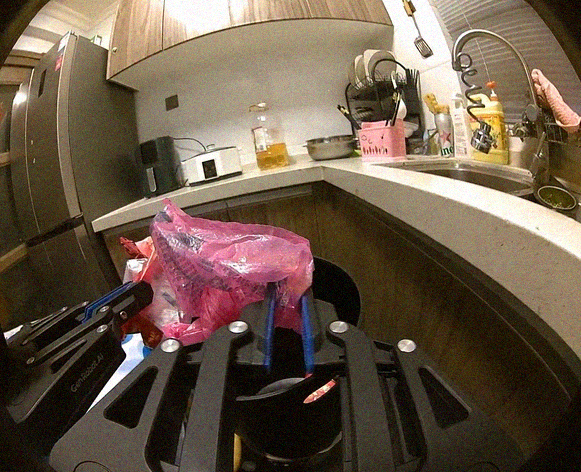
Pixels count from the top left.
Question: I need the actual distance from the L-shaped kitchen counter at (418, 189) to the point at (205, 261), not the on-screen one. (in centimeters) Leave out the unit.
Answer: 21.6

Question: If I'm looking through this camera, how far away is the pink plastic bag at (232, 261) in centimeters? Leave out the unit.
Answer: 10.3

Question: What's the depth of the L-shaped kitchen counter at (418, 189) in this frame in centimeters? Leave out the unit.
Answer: 20.5

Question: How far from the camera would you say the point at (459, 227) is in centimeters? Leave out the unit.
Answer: 14.8

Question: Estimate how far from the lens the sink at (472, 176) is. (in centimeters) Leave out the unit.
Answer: 48.9

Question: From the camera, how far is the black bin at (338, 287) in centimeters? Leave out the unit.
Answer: 25.5

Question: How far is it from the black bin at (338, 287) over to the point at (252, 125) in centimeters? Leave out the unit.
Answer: 96.4

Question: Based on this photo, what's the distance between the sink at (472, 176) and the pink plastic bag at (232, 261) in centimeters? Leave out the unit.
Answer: 73.4

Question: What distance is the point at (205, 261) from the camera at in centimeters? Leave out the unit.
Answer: 10.2

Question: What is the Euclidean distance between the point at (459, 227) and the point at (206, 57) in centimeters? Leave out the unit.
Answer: 140.3

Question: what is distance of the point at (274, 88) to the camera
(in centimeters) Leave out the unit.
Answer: 109.6

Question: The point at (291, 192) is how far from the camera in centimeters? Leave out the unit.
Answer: 74.3

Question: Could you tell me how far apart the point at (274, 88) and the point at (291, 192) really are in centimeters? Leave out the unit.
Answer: 79.4

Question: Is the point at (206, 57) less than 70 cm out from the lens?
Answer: no

